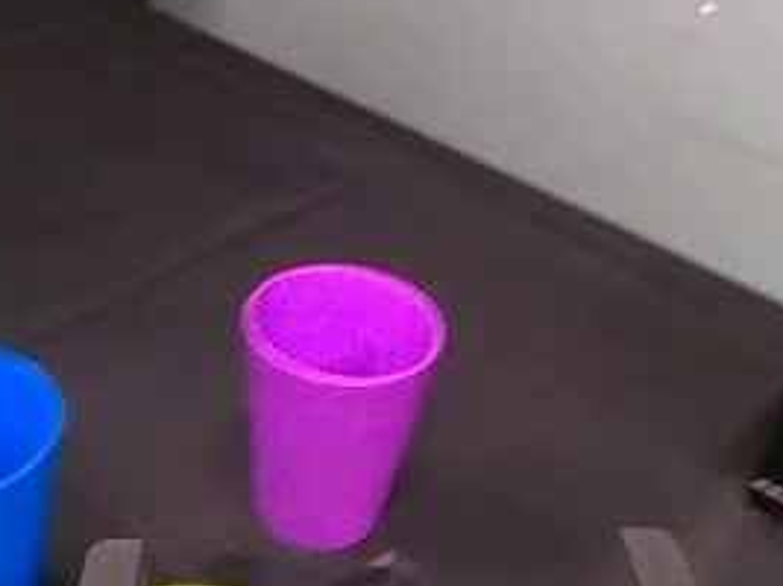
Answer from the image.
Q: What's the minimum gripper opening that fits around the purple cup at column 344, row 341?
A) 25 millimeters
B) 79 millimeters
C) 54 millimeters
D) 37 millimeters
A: C)
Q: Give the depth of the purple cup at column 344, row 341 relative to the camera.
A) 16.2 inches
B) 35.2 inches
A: A)
